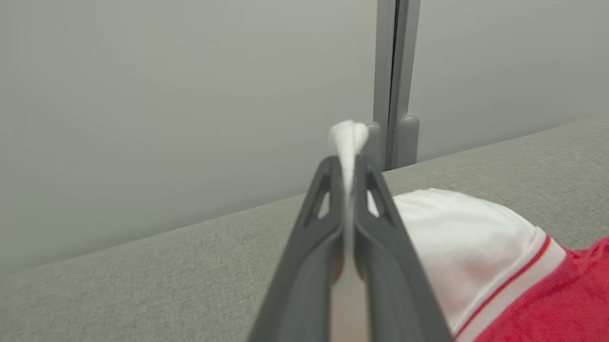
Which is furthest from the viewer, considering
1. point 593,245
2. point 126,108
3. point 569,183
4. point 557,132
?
point 126,108

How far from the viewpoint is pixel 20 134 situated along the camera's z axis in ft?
1.629

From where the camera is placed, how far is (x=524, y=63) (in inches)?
24.18

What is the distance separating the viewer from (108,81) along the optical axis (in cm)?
48.1

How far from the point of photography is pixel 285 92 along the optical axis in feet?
1.780

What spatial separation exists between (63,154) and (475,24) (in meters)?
0.601

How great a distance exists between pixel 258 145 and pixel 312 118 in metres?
0.089

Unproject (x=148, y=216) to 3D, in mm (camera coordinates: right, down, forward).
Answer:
(-229, 68, 615)

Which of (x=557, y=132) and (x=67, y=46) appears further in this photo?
(x=67, y=46)

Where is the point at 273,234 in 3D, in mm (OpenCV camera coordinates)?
(-23, 48, 302)

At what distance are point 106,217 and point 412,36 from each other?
519 millimetres

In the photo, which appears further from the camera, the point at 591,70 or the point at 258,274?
the point at 591,70

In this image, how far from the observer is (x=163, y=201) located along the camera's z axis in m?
0.605

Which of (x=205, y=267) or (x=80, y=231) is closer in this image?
(x=205, y=267)

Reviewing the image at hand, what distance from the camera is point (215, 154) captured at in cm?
57.7

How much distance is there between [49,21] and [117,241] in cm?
33.2

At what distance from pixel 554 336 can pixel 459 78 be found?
48.7 centimetres

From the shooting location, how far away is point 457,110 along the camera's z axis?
2.109 feet

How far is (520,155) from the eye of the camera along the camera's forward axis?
1.146 feet

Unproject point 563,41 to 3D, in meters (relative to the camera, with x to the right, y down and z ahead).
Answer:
(0.453, -0.228, 0.602)

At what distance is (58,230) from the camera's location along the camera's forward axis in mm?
592

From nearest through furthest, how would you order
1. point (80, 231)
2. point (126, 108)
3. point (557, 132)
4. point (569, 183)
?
1. point (569, 183)
2. point (557, 132)
3. point (126, 108)
4. point (80, 231)

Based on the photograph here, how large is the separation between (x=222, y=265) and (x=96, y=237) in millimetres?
415
